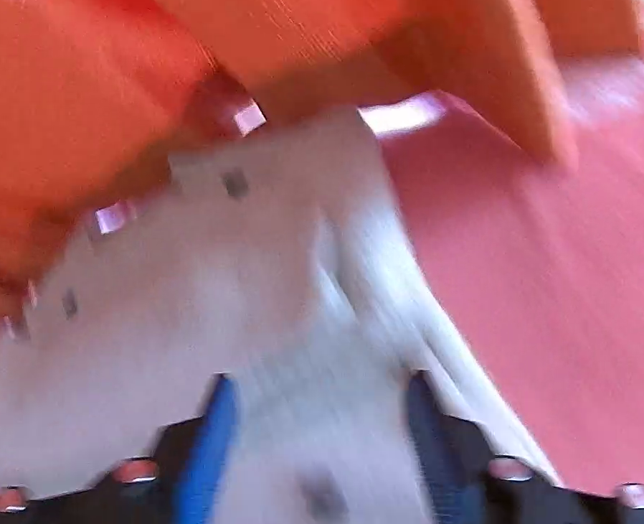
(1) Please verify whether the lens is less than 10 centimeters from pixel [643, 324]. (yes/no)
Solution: No.
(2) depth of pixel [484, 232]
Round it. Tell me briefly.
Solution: About 23 centimeters from the camera.
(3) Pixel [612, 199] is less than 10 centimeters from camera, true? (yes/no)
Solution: No.
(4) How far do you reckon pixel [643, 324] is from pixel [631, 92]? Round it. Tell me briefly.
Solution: I'd say 16 centimeters.
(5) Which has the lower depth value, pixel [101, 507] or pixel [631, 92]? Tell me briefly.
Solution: Pixel [101, 507] sits closer.
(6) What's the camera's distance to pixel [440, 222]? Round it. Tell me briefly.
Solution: It's about 25 centimeters away.
